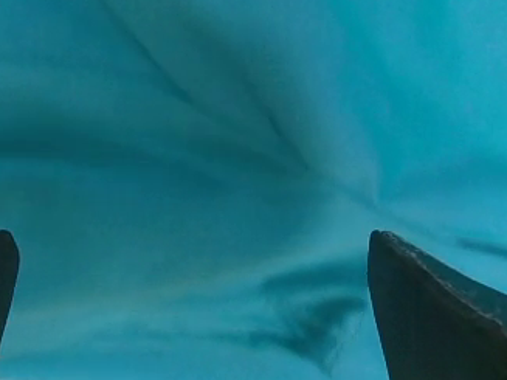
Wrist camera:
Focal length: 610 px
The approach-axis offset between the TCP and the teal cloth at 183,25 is 5.7 centimetres.
